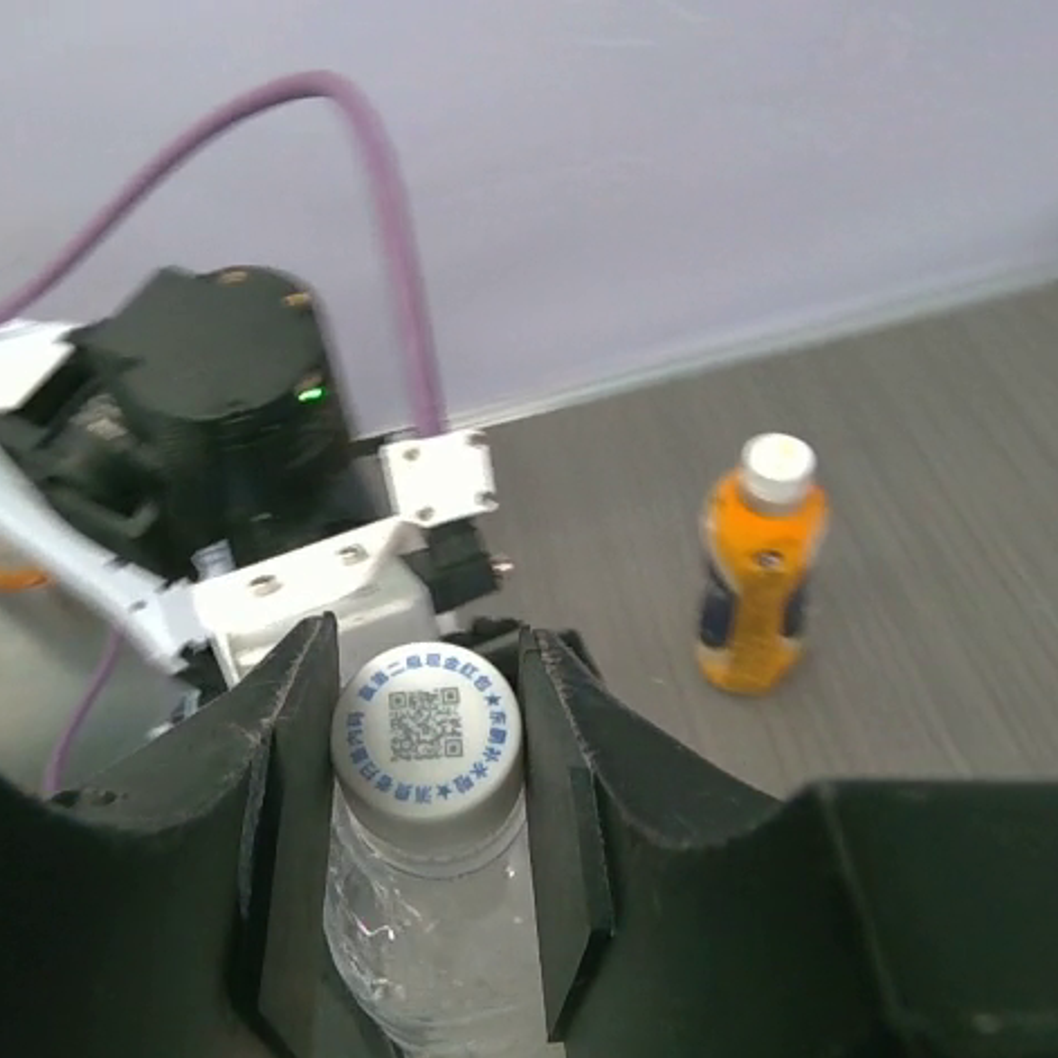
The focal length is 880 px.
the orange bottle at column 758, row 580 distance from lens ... 46.3 cm
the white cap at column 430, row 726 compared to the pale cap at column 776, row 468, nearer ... The white cap
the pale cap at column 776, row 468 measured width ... 3.5 cm
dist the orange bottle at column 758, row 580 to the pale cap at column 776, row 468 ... 7.1 cm
